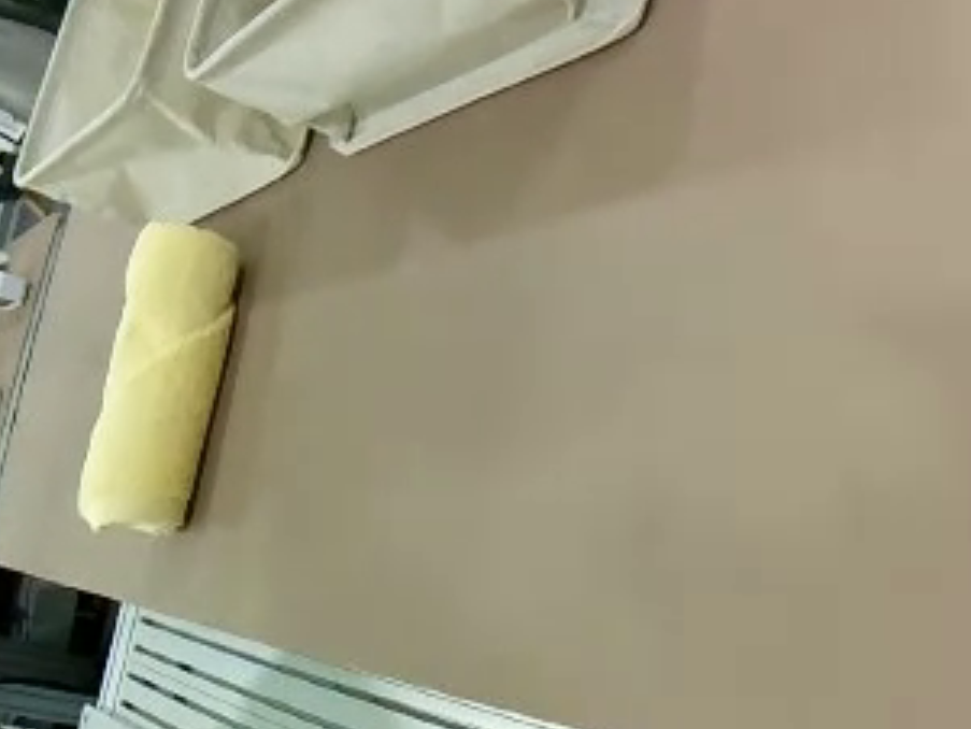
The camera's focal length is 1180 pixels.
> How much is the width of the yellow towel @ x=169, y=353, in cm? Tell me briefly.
To fit around the yellow towel @ x=169, y=353, the fingers should spread 7.1 centimeters.
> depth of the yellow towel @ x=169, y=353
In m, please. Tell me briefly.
The estimated depth of the yellow towel @ x=169, y=353 from the camera is 0.787 meters.
